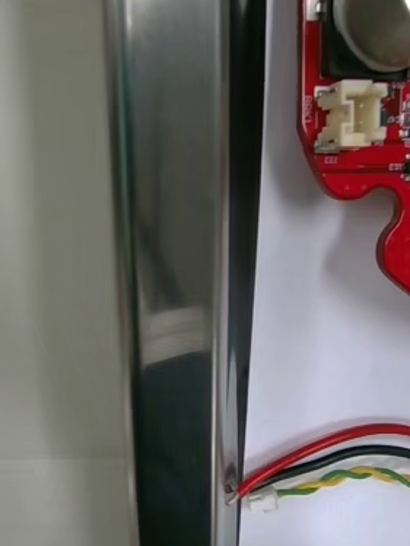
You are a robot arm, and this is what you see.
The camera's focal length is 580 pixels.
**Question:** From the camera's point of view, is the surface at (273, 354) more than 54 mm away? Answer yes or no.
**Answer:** Yes

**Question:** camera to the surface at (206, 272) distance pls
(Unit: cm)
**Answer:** ~7 cm

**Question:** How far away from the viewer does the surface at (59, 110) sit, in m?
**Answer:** ~0.09 m

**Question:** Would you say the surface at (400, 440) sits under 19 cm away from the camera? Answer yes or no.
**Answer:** Yes

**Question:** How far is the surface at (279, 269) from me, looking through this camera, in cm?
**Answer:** ~11 cm

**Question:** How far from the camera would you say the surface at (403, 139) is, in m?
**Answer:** ~0.10 m

